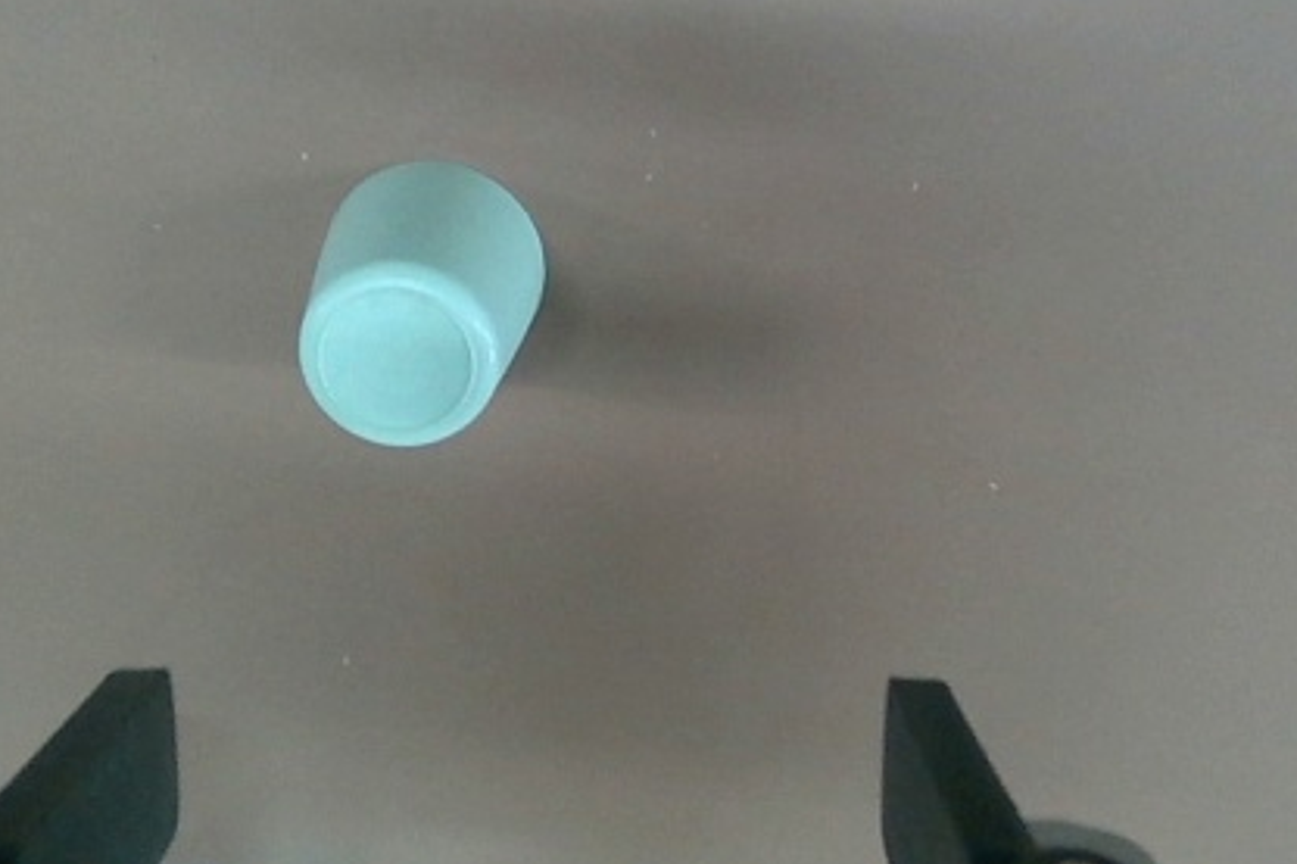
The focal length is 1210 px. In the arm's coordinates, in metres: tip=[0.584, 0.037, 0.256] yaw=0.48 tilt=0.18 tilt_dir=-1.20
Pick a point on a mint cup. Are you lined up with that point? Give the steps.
Mint cup: at (422, 304)
Where the gripper would land: (595, 221)
Error right in the picture: about -0.045 m
Error up in the picture: about 0.000 m
Picture right, in the arm's axes = (cos(yaw), sin(yaw)) = (cos(0.48), sin(0.48)) = (0.887, 0.462)
Picture up, in the arm's axes = (-sin(yaw), cos(yaw)) = (-0.462, 0.887)
Move = error right * picture right + error up * picture up = -0.045 * (0.887, 0.462) + 0.000 * (-0.462, 0.887) = (-0.040, -0.021) m
Goal = tip + move = (0.584, 0.037) + (-0.040, -0.021) = (0.544, 0.016) m
Distance to move = sqrt((-0.040)^2 + (-0.021)^2) = 0.045 m
Lined up (within 0.02 m)? 0.045 >= 0.02, so no
